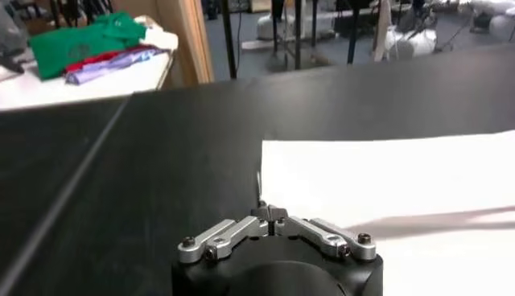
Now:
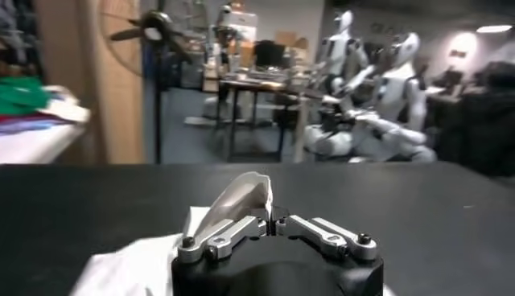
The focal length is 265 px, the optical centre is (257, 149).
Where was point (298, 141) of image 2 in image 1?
[378, 45]
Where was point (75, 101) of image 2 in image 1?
[161, 29]
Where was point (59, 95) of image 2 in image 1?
[146, 25]
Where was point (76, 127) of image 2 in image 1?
[170, 55]
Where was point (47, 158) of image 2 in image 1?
[161, 86]
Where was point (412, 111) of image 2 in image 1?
out of view
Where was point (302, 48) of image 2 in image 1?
out of view
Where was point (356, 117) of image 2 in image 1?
[457, 1]
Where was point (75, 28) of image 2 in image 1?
out of view
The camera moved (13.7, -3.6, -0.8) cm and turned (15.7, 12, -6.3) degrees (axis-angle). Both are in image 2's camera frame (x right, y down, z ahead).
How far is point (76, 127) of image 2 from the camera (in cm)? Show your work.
Match in image 1: (170, 55)
Lens distortion: small
With the camera's turn undone = (170, 55) rotated by (-15.7, -12, 6.3) degrees = (119, 114)
Parallax in x = 119 - 76 = 43 px
Pixels from centre = 119 - 257 = -138 px
Depth = (focal length * move right - pixels from centre * move ahead) / parallax = (265 * 13.7 - (-138) * (-0.8)) / 43 = (3630.5 - 110.4) / 43 = 3520.1 / 43 = 81.9 cm
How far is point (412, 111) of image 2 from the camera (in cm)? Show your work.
Match in image 1: out of view, so can't triangulate
Depth by eye ~ 172.4 cm
